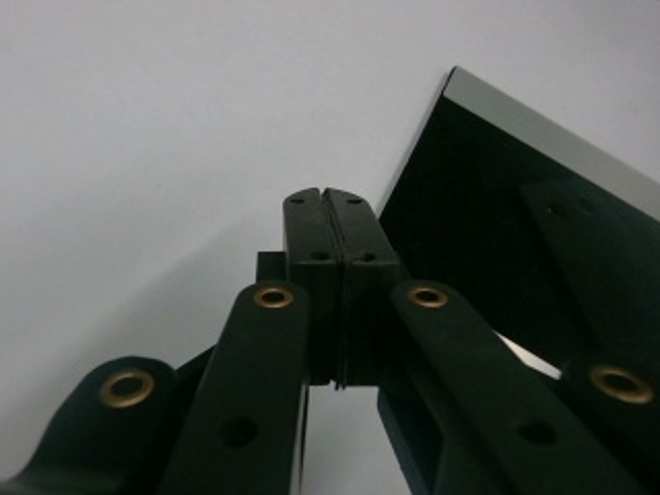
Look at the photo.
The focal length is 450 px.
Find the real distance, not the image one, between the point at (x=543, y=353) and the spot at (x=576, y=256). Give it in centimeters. 5.3
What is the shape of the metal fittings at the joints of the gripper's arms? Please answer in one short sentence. The metal fittings are round and ring-shaped.
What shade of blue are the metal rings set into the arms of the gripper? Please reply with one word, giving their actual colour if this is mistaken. Gold
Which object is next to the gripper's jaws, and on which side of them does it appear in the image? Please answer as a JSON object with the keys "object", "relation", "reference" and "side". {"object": "dark panel with a grey edge", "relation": "next to", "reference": "gripper's jaws", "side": "right"}
